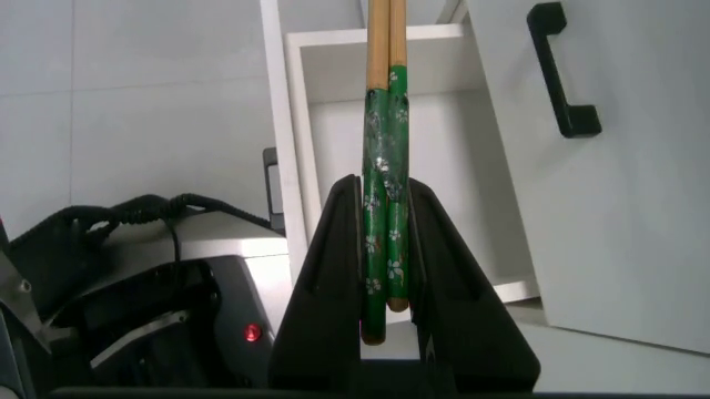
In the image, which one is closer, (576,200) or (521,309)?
(576,200)

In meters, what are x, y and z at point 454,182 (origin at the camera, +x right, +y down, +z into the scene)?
(0.151, -0.026, 0.537)

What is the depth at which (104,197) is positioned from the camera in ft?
2.829

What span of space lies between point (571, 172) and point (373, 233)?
24.0 cm

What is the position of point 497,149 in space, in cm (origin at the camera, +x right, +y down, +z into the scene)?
(22.2, -7.8, 55.5)

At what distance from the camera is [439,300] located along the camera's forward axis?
80 millimetres

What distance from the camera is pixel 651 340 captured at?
8.86 inches

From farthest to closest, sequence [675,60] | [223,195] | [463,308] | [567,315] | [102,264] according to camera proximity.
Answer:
[223,195], [102,264], [567,315], [675,60], [463,308]

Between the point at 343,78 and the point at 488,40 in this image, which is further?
the point at 343,78

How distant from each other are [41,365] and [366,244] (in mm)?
273

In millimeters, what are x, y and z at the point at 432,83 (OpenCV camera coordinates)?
(111, -163, 507)

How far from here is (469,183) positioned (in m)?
0.538

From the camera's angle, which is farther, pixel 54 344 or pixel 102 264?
pixel 102 264

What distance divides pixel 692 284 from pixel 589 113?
0.118m

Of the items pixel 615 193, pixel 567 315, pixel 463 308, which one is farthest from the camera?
pixel 567 315

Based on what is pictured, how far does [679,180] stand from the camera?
0.195 metres

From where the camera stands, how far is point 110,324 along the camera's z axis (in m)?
0.613

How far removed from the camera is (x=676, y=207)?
19.9 cm

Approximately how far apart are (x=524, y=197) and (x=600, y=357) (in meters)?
0.140

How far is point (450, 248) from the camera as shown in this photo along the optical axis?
92mm

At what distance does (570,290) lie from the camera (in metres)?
0.292

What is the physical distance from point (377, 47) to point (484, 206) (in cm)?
46.6

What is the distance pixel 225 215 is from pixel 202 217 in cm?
4.1
